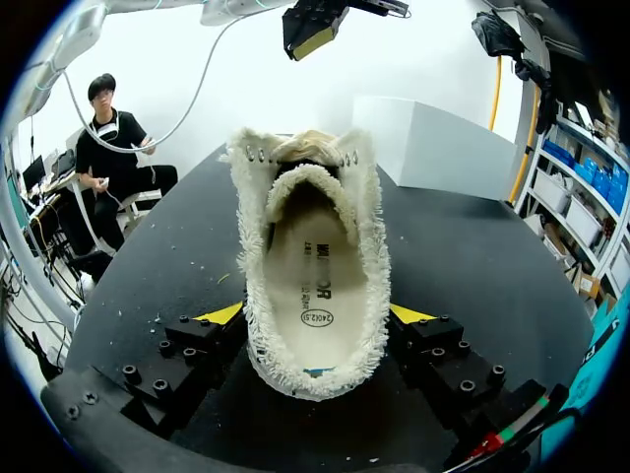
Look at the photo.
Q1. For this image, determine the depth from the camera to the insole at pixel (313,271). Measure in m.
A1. Roughly 0.130 m from the viewpoint.

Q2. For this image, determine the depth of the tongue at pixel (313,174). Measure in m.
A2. Roughly 0.119 m from the viewpoint.

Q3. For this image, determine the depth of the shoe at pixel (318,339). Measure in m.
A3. Roughly 0.093 m from the viewpoint.

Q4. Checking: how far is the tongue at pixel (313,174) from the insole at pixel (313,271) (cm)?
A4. About 5.9 cm.

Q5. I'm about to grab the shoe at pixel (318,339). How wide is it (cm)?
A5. I'd estimate 7.0 cm.

